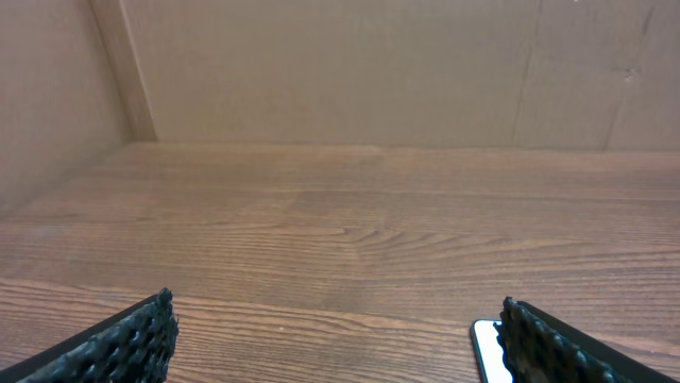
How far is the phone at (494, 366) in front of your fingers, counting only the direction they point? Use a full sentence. Looking down the gripper's axis, the fingertips are behind the phone at (494, 366) by 0.098 m.
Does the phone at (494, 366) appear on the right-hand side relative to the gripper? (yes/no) yes
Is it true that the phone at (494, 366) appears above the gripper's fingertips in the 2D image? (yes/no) No.
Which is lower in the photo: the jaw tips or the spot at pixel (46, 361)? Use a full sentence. The spot at pixel (46, 361) is lower in the photo.
